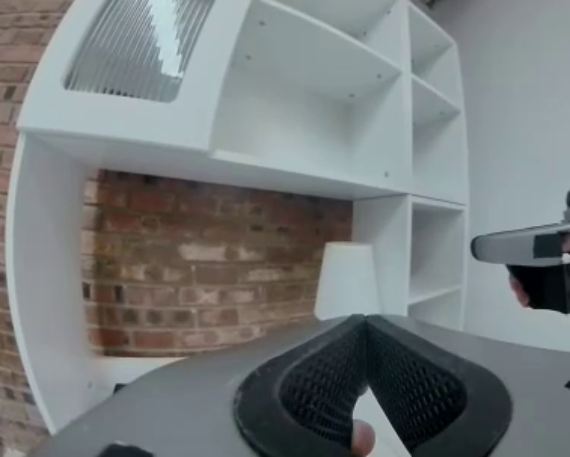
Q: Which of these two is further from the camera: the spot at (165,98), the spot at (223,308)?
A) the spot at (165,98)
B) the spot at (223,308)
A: B
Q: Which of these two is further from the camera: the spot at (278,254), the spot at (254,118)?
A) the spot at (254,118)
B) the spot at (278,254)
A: B
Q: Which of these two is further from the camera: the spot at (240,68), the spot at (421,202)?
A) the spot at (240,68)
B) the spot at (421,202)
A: A
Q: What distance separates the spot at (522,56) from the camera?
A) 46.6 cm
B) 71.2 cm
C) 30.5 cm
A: A
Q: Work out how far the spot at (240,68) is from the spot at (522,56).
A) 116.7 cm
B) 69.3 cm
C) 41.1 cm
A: A
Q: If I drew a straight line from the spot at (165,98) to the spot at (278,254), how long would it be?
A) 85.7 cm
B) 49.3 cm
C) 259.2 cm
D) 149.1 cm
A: B
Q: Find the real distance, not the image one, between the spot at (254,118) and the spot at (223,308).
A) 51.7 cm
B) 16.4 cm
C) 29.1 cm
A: A
